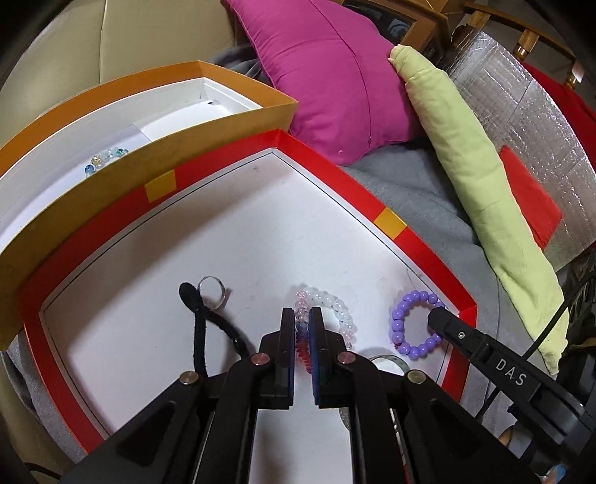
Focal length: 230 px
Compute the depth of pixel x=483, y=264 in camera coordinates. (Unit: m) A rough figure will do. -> 0.30 metres.
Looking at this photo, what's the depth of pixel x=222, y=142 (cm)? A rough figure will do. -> 16 centimetres.
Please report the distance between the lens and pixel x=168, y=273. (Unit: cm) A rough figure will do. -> 13 centimetres.
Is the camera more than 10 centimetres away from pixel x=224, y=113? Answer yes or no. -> Yes.
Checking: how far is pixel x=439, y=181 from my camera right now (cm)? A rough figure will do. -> 34 centimetres.
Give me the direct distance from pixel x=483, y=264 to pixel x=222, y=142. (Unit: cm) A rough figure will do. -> 41 centimetres.
